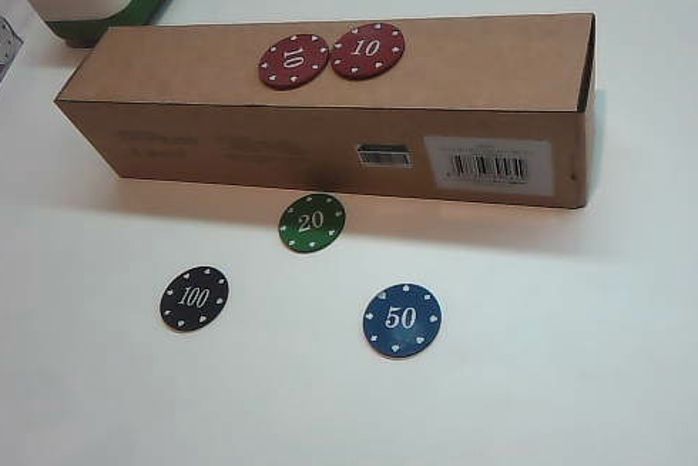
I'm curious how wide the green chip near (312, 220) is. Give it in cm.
The real width of the green chip near (312, 220) is roughly 3.8cm.
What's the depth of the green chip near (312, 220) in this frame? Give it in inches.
The camera is separated from the green chip near (312, 220) by 14.2in.
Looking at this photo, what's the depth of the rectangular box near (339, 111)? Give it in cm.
Along the camera's viewing axis, the rectangular box near (339, 111) is 31.2cm out.
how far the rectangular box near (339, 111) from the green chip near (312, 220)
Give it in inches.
The distance separating the rectangular box near (339, 111) and the green chip near (312, 220) is roughly 2.9in.
